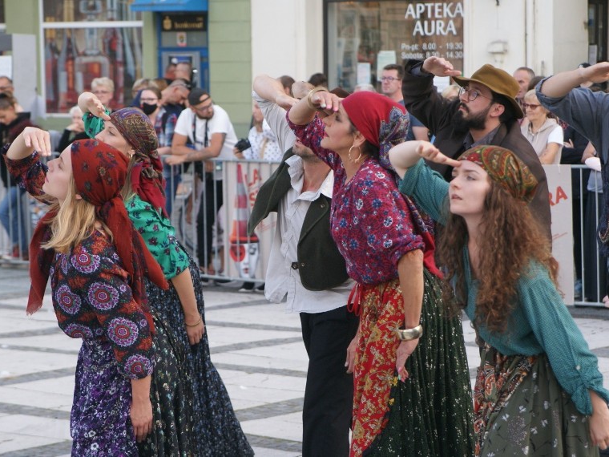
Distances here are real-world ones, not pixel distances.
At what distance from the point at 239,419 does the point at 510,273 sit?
15.3 feet

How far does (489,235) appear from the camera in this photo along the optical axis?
585 centimetres

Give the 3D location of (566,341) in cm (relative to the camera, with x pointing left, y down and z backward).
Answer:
(-85, 37, -574)

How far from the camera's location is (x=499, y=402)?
6.00m

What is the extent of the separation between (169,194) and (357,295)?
1110 centimetres

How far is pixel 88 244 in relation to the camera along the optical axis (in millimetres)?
6633

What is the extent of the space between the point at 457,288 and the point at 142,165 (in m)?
2.32

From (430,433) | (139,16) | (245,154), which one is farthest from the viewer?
(139,16)

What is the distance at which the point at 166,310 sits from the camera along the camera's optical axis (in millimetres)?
7844

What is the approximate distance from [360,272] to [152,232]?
3.67 ft

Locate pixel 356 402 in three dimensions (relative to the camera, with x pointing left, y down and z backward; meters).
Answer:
(-0.21, 0.70, -7.10)

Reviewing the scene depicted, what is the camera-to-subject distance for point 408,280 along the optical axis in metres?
6.76

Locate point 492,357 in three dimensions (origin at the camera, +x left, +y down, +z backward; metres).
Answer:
(-0.65, 0.45, -6.13)

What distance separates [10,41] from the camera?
857 inches

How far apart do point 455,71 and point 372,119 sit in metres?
1.60

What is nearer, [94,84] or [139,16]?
[94,84]

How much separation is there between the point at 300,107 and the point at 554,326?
2314 mm

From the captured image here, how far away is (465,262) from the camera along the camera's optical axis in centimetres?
607

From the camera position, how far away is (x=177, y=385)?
23.9ft

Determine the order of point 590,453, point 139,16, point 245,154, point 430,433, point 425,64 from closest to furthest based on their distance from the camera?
point 590,453 < point 430,433 < point 425,64 < point 245,154 < point 139,16

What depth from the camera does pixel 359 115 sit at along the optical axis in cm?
717

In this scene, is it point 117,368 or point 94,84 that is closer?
point 117,368

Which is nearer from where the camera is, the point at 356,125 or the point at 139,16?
the point at 356,125
